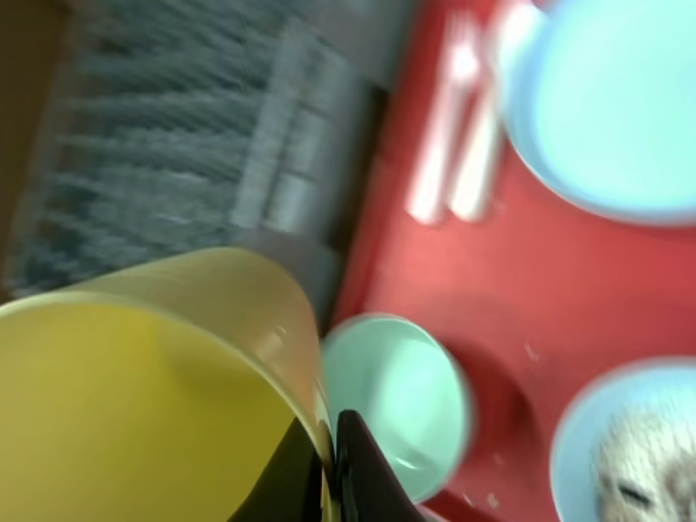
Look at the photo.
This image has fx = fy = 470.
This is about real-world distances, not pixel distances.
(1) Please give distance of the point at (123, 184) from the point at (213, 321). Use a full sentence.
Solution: The direct distance between the point at (123, 184) and the point at (213, 321) works out to 62.3 centimeters.
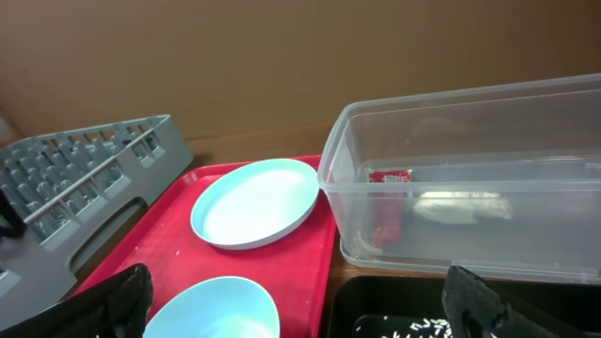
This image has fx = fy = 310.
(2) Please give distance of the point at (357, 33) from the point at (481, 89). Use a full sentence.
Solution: The direct distance between the point at (357, 33) and the point at (481, 89) works out to 25.1 centimeters.
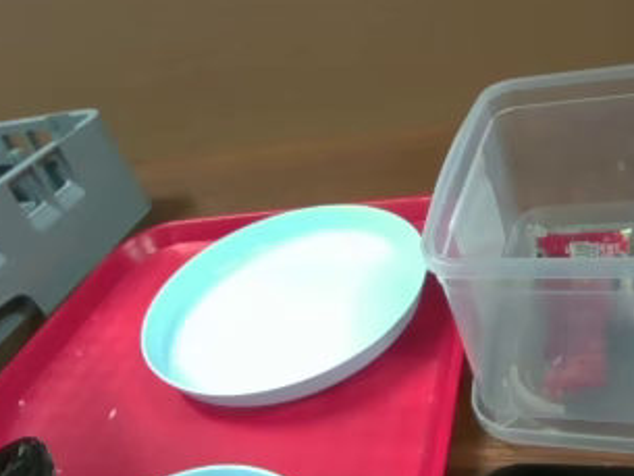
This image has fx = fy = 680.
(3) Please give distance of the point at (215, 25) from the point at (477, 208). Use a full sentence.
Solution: The direct distance between the point at (215, 25) and the point at (477, 208) works out to 39.1 centimeters.
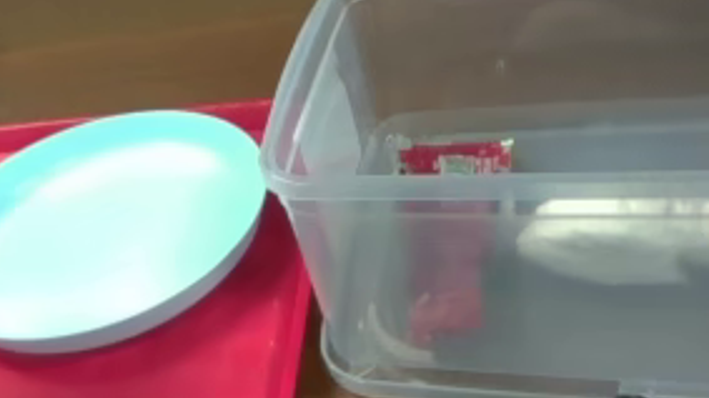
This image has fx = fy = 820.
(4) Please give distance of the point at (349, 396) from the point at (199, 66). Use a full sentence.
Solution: The direct distance between the point at (349, 396) and the point at (199, 66) works out to 31.6 centimeters.
